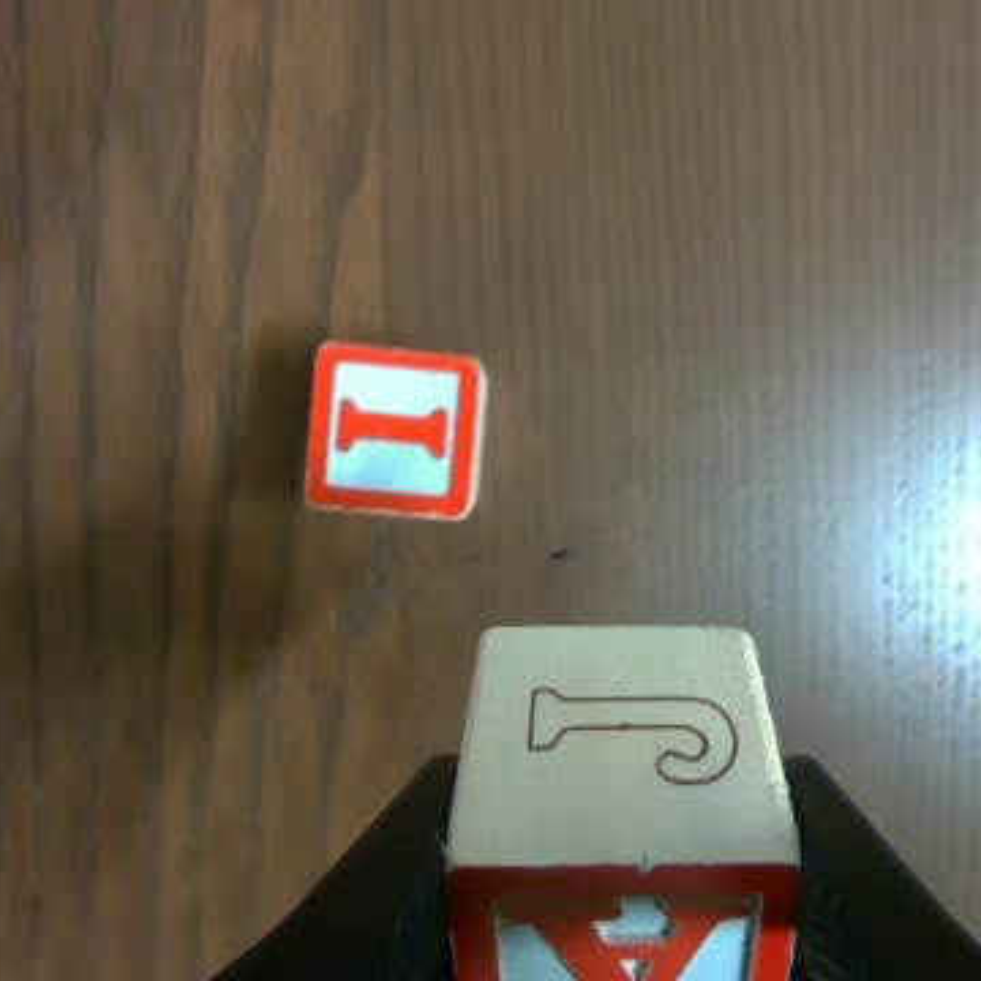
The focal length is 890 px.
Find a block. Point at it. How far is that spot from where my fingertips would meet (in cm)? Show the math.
Where the fingertips would meet: at (608, 804), depth: about 9.5 cm
Block: at (625, 881), depth: about 7.2 cm
Ahead = object depth - fingertip depth = 7.2 - 9.5 = -2.3 cm
Right of the fingertips: about 0.2 cm
Down from the fingertips: about -0.2 cm
Total distance = sqrt(ahead^2 + right^2 + down^2) = sqrt((-2.3)^2 + 0.2^2 + (-0.2)^2) = 2.3 cm
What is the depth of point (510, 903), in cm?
7.3
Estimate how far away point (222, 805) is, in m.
0.19
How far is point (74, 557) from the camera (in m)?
0.18
